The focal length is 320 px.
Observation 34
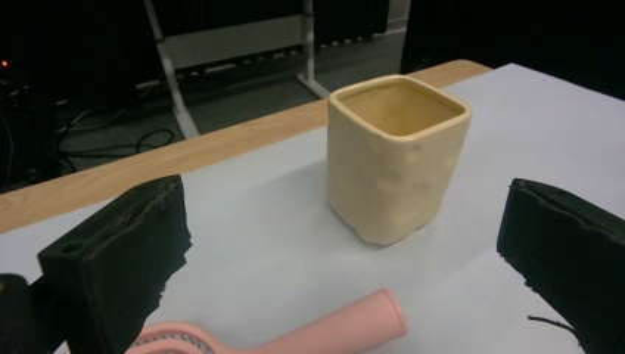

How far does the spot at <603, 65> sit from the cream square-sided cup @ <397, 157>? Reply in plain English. 79.9 cm or so.
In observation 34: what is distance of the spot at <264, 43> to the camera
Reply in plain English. It's roughly 167.0 cm from the lens.
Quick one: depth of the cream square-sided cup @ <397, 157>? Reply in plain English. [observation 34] 20.3 cm or so.
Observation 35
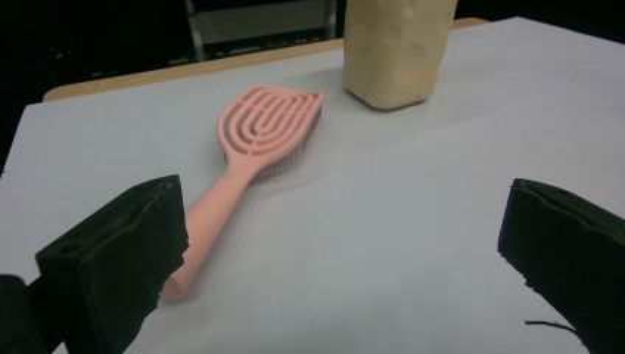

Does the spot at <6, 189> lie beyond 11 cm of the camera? yep
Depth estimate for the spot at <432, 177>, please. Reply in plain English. Approximately 25.5 cm.
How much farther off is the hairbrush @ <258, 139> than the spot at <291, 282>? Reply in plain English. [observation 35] That's about 5.9 cm.
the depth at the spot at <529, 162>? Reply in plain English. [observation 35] Close to 27.0 cm.
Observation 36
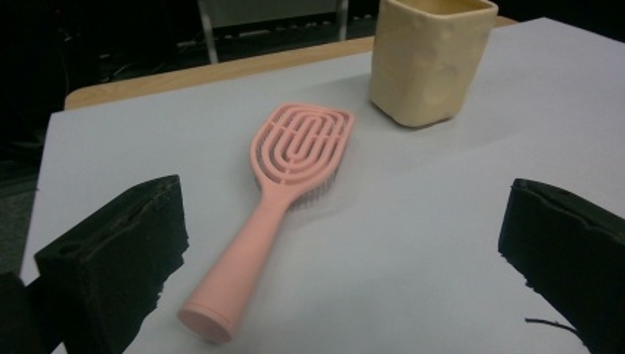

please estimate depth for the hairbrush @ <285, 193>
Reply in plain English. About 22.8 cm from the camera.
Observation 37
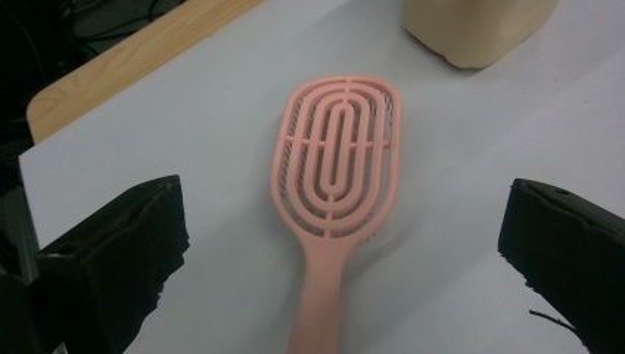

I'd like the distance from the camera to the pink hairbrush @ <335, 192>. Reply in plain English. Approximately 18.0 cm.
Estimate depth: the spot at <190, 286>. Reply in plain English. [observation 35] Around 18.1 cm.
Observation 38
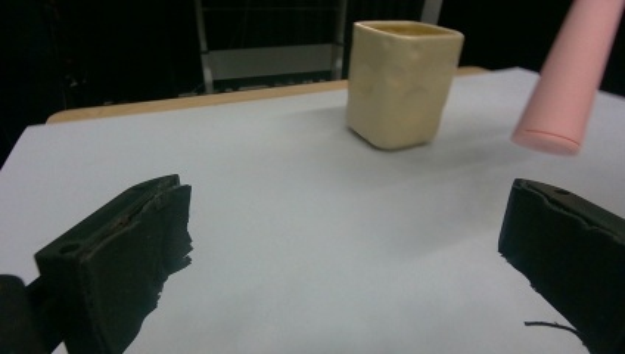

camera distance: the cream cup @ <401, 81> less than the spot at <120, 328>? nope
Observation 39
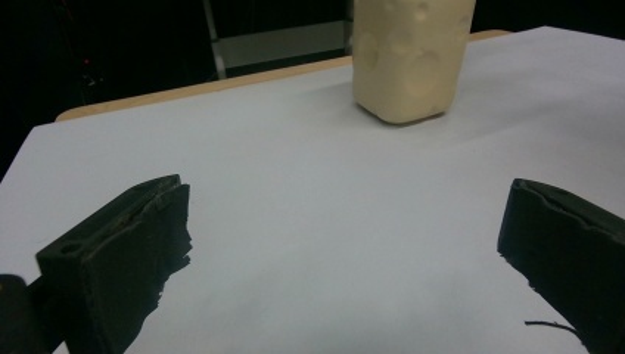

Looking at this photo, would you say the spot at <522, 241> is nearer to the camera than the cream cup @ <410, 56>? yep
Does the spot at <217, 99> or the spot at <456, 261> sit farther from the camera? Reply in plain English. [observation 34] The spot at <217, 99> is more distant.
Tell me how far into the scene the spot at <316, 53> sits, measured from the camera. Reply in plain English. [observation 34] Close to 228.5 cm.
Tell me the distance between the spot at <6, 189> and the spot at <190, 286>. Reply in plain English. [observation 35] Looks like 18.3 cm.
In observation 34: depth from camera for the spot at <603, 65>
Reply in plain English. 69.7 cm or so.
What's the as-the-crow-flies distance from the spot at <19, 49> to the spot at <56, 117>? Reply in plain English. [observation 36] Straight line: 107.3 cm.
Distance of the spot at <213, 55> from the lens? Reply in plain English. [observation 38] Depth: 161.9 cm.
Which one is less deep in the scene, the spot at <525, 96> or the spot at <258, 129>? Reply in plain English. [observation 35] Should be the spot at <258, 129>.
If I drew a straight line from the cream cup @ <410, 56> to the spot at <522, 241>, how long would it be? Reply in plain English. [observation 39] Looks like 21.4 cm.
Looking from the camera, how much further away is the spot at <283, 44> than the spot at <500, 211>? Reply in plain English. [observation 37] Around 8.7 cm deeper.
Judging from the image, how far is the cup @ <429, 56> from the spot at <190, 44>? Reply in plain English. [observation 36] Roughly 196.4 cm in a straight line.
